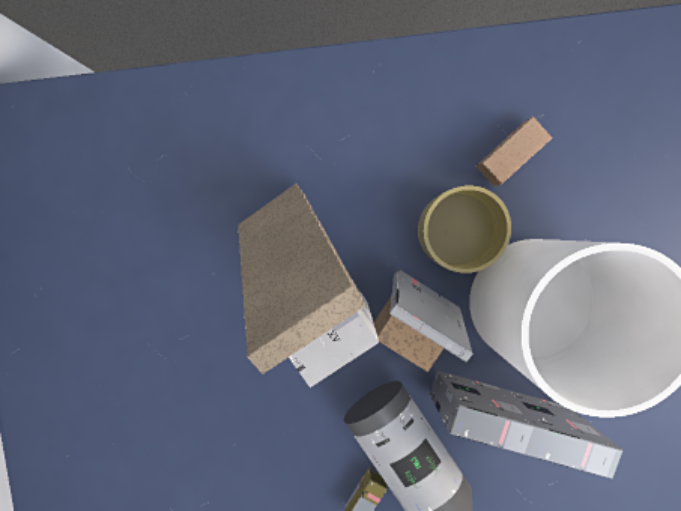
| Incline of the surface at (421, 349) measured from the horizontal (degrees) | 0 |
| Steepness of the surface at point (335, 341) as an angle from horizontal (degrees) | 0 |
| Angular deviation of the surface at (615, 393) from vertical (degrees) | 0 |
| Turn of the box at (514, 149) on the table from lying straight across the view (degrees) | 43 |
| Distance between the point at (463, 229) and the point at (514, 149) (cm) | 8.4 |
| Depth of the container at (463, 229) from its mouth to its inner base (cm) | 4.2 |
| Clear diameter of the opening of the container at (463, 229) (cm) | 7.0 |
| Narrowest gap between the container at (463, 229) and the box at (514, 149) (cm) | 1.6 |
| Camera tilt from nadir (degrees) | 3 |
